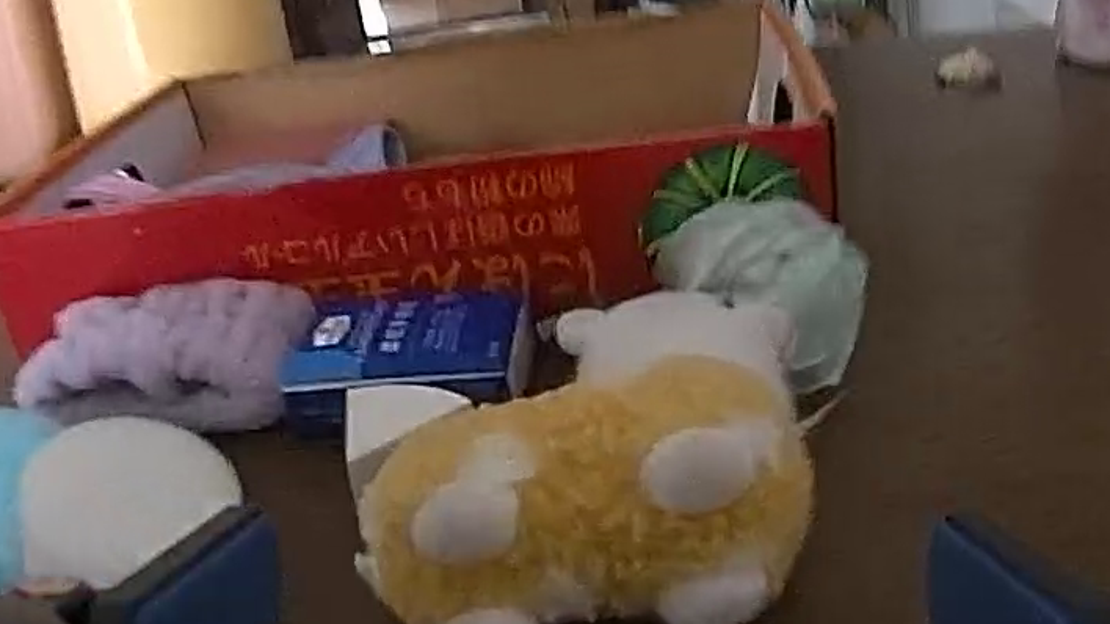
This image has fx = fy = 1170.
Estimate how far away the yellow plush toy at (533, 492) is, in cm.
25.8
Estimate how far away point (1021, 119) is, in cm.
57.9
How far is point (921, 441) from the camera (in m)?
0.323
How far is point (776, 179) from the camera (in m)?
0.387
